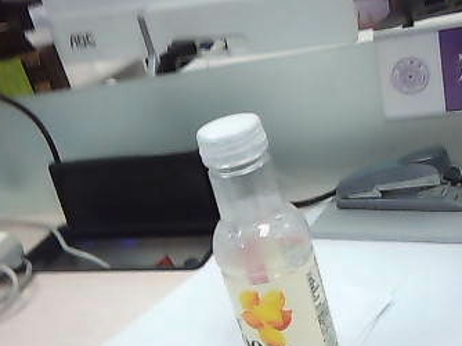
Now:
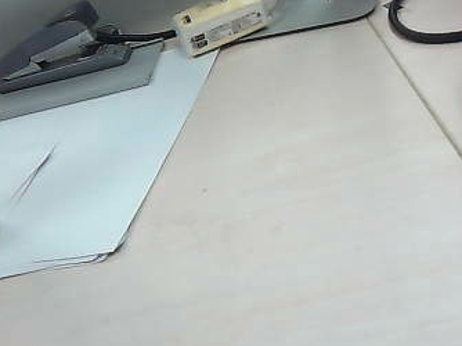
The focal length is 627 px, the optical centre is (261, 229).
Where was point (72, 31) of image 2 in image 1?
[423, 172]
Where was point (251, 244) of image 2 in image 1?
out of view
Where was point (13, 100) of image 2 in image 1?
[352, 219]
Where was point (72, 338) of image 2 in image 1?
out of view
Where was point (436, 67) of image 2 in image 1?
out of view
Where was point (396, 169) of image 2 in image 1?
out of view
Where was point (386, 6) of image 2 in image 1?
out of view
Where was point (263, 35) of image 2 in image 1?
out of view
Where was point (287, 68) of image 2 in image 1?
out of view
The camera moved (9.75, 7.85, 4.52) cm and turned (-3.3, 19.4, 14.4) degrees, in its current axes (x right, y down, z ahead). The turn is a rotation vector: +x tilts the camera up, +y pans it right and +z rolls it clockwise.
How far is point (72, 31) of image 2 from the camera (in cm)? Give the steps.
Same point in image 1: (423, 172)
Lens distortion: small
Corrected for the turn = (423, 172) rotated by (3.3, -19.4, -14.4) degrees = (186, 126)
Shift in x = 186 - 72 = 114 px
Pixels from centre = 186 - 261 = -75 px
Depth = (focal length * move right - pixels from centre * move ahead) / shift = (627 * 9.75 - (-75) * 4.52) / 114 = (6113.25 - (-339)) / 114 = 6452.25 / 114 = 56.6 cm
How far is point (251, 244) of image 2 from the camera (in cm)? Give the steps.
Same point in image 1: out of view, so can't triangulate
Depth by eye: about 33.0 cm
